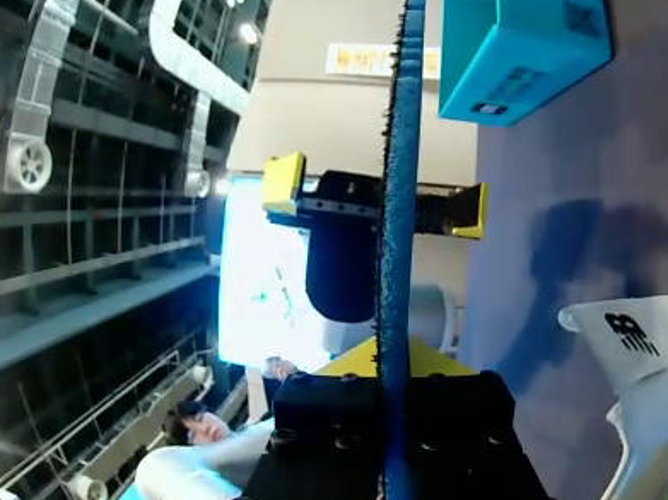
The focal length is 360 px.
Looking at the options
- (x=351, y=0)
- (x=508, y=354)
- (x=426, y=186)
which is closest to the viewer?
(x=508, y=354)

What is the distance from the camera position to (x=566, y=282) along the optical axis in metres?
0.382

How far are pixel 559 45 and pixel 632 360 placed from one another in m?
0.337

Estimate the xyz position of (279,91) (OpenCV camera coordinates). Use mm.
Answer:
(-371, -980, 2095)

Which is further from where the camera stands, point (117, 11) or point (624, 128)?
point (117, 11)

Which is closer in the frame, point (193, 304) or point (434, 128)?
point (434, 128)

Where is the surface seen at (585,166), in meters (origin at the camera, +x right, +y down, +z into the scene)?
(0.291, -0.093, 0.338)

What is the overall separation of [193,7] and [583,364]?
6926 millimetres

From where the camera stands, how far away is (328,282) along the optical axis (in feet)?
0.859

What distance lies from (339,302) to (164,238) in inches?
279.48

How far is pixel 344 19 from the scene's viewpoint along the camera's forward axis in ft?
6.621

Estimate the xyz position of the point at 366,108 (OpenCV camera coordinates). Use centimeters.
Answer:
(17.7, -83.2, 200.1)

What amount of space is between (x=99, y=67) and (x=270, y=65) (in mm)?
3813

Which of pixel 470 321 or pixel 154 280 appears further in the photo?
pixel 154 280

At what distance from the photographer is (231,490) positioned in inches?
15.23

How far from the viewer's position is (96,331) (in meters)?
4.682

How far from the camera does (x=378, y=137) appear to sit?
194.5cm

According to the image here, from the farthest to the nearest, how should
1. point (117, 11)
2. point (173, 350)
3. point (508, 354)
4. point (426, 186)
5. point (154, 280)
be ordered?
point (173, 350), point (154, 280), point (117, 11), point (426, 186), point (508, 354)

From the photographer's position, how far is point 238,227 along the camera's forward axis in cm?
188.9

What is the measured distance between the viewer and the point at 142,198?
5698 mm

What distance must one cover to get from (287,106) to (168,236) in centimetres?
545.2

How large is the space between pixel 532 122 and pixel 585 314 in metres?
0.501

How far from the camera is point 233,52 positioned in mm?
6031
